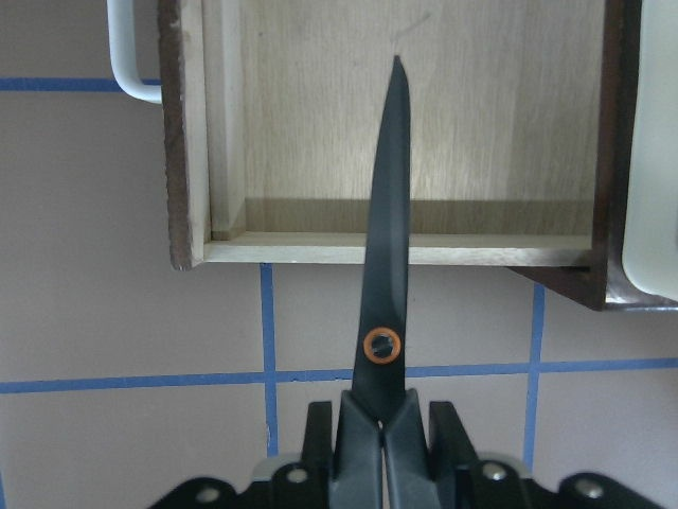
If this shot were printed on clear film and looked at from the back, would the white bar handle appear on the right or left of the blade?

right

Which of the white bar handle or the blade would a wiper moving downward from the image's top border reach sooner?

the white bar handle

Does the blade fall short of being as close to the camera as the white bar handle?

no

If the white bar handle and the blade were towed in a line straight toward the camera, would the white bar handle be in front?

no

